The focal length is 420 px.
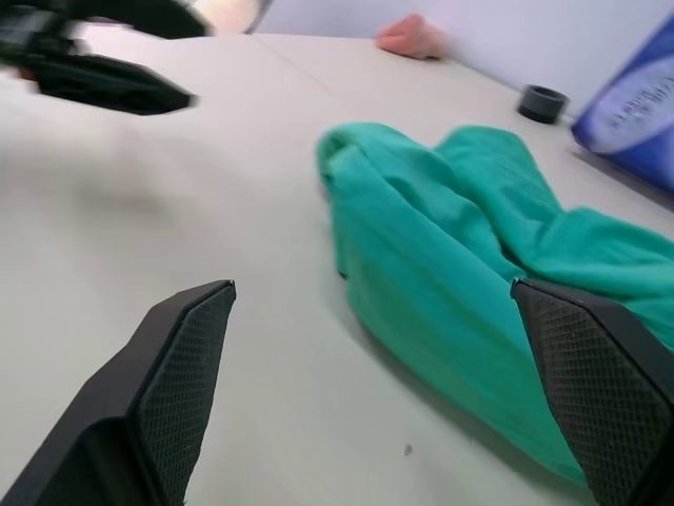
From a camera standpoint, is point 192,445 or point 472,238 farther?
point 472,238

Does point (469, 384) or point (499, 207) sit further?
point (499, 207)

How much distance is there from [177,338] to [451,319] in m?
0.135

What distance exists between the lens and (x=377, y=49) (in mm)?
745

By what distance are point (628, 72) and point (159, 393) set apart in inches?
23.00

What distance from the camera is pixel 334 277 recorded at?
0.244m

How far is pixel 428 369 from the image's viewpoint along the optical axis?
0.191 m

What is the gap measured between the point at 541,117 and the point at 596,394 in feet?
2.024

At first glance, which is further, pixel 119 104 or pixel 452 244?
pixel 119 104

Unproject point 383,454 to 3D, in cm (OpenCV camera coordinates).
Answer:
(2.0, 7.9, 16.3)

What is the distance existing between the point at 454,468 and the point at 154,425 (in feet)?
0.464

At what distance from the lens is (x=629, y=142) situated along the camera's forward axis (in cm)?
45.2

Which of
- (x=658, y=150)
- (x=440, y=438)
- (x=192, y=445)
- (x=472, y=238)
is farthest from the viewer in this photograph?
(x=658, y=150)

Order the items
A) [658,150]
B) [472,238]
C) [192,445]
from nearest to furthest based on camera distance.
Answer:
[192,445]
[472,238]
[658,150]

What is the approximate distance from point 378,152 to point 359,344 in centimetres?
10.0

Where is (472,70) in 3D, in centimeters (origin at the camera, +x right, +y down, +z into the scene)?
(25.6, -34.1, 76.0)

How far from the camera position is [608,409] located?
67 mm

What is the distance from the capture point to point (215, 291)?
0.091m

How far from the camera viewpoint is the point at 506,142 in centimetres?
30.6

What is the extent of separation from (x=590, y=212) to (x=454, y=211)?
0.110m

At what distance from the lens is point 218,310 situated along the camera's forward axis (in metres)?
0.090

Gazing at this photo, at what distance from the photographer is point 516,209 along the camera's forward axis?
0.266 m

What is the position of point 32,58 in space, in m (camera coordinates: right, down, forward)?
(-0.158, -0.103, 0.214)
